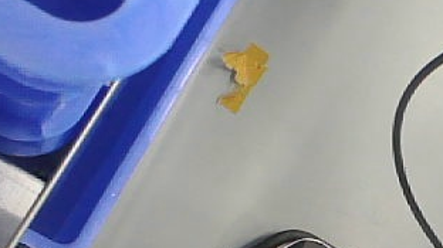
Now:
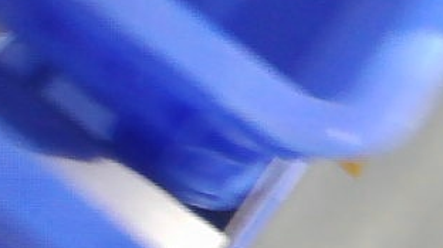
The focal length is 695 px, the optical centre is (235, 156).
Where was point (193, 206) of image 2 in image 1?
[14, 156]
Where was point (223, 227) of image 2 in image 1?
[49, 176]
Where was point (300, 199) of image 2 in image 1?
[180, 138]
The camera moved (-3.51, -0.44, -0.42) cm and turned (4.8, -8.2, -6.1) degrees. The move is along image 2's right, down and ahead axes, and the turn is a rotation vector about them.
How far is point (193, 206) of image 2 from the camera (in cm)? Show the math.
Same point in image 1: (14, 156)
Lens distortion: small
Without the rotation = (14, 156) rotated by (-4.8, 8.2, 6.1) degrees = (117, 196)
Parallax in x = 117 - 193 = -76 px
Pixels from centre = 117 - 235 = -118 px
Depth = (focal length × move right - pixels from centre × move ahead) / parallax = (695 × (-3.51) - (-118) × (-0.42)) / (-76) = (-2439.45 - 49.56) / (-76) = -2489.01 / (-76) = 32.8 cm
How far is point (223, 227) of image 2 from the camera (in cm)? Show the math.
Same point in image 1: (49, 176)
Lens distortion: small
Without the rotation = (49, 176) rotated by (-4.8, 8.2, 6.1) degrees = (147, 219)
Parallax in x = 147 - 223 = -76 px
Pixels from centre = 147 - 235 = -88 px
Depth = (focal length × move right - pixels from centre × move ahead) / parallax = (695 × (-3.51) - (-88) × (-0.42)) / (-76) = (-2439.45 - 36.96) / (-76) = -2476.41 / (-76) = 32.6 cm
